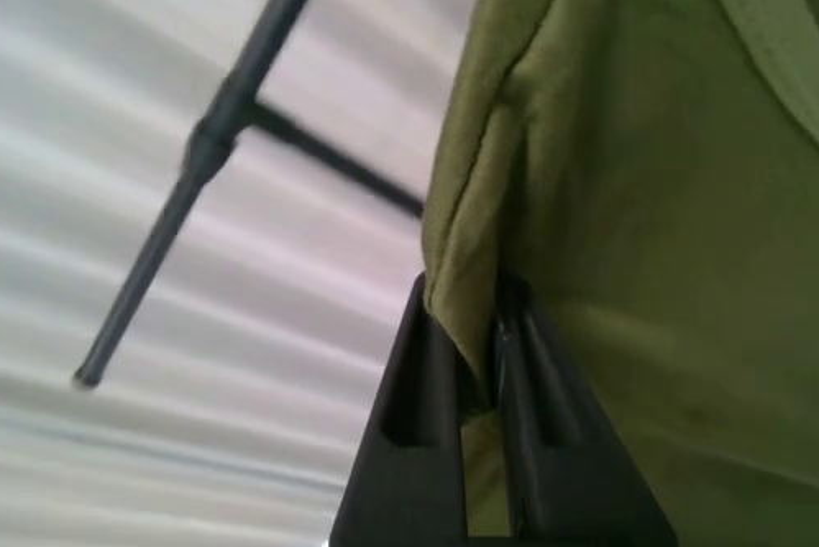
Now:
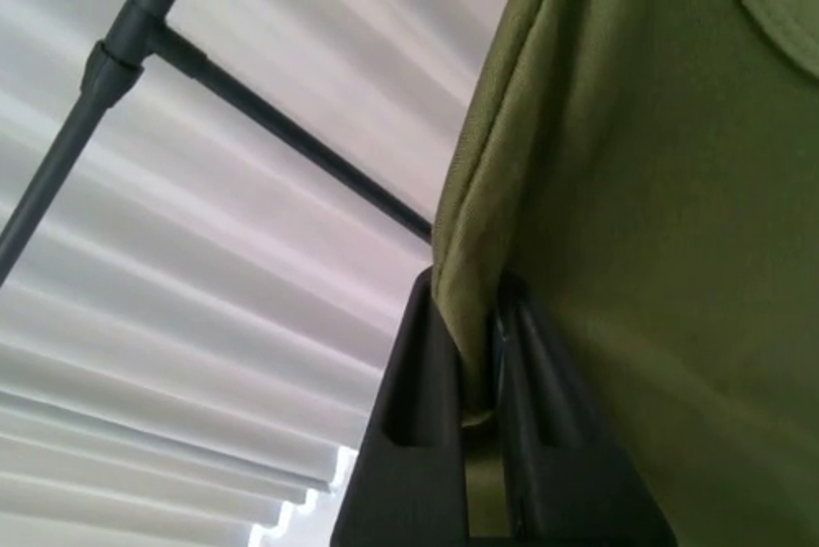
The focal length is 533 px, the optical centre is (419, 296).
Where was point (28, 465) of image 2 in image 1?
[114, 501]
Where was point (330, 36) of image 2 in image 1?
[371, 64]
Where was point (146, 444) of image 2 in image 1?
[222, 472]
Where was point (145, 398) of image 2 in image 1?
[217, 429]
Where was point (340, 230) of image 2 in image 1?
[393, 250]
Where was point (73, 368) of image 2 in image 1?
[149, 407]
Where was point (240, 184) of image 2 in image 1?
[294, 216]
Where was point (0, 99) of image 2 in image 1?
[69, 162]
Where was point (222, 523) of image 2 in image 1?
[297, 542]
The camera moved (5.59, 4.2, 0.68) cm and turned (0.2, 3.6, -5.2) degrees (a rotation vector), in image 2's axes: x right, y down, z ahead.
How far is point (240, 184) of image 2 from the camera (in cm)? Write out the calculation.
In image 1: (294, 216)
Lens distortion: small
With the camera's turn undone = (294, 216) rotated by (-0.2, -3.6, 5.2) degrees = (266, 204)
Disparity in x = 266 - 240 = 26 px
Pixels from centre = 266 - 419 = -153 px
Depth = (focal length * move right - pixels from centre * move ahead) / disparity = (533 * 5.59 - (-153) * 0.68) / 26 = (2979.47 - (-104.04)) / 26 = 3083.51 / 26 = 118.6 cm
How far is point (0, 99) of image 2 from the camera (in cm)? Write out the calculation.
In image 1: (69, 162)
Lens distortion: small
With the camera's turn undone = (69, 162) rotated by (-0.2, -3.6, 5.2) degrees = (34, 124)
Disparity in x = 34 - 0 = 34 px
Pixels from centre = 34 - 419 = -385 px
Depth = (focal length * move right - pixels from centre * move ahead) / disparity = (533 * 5.59 - (-385) * 0.68) / 34 = (2979.47 - (-261.8)) / 34 = 3241.27 / 34 = 95.3 cm
